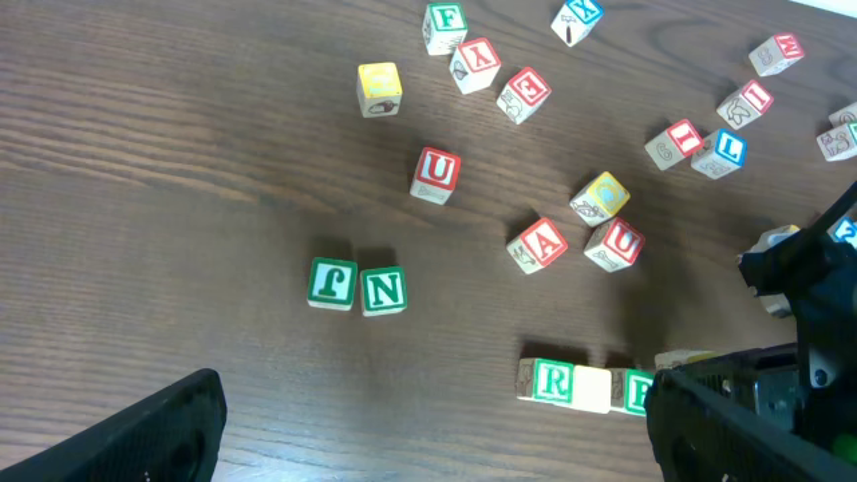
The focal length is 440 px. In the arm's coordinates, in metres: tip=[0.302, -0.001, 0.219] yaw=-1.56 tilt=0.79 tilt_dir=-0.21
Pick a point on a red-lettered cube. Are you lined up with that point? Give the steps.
Red-lettered cube: pixel (540, 245)
Where the gripper would land if it went straight down: (358, 383)
Error right in the image: about 0.128 m
Error up in the image: about 0.102 m
Image right, in the arm's axes = (cos(yaw), sin(yaw)) = (cos(-1.56), sin(-1.56)) = (0.011, -1.000)
Image up, in the arm's axes = (-sin(yaw), cos(yaw)) = (1.000, 0.011)
Move = error right * image right + error up * image up = 0.128 * (0.011, -1.000) + 0.102 * (1.000, 0.011) = (0.103, -0.127) m
Target = tip + move = (0.302, -0.001) + (0.103, -0.127) = (0.405, -0.128) m
Distance to move = sqrt(0.103^2 + (-0.127)^2) = 0.164 m
Lined up (within 0.02 m)? 0.164 >= 0.02, so no
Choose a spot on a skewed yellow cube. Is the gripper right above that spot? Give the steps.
Skewed yellow cube: pixel (379, 85)
Where the gripper would land if it went straight down: (358, 383)
Error right in the image: about 0.000 m
Error up in the image: about 0.223 m
Image right, in the arm's axes = (cos(yaw), sin(yaw)) = (cos(-1.56), sin(-1.56)) = (0.011, -1.000)
Image up, in the arm's axes = (-sin(yaw), cos(yaw)) = (1.000, 0.011)
Move = error right * image right + error up * image up = 0.000 * (0.011, -1.000) + 0.223 * (1.000, 0.011) = (0.223, 0.002) m
Target = tip + move = (0.302, -0.001) + (0.223, 0.002) = (0.525, 0.001) m
Distance to move = sqrt(0.223^2 + 0.002^2) = 0.223 m
Lined up (within 0.02 m)? 0.223 >= 0.02, so no
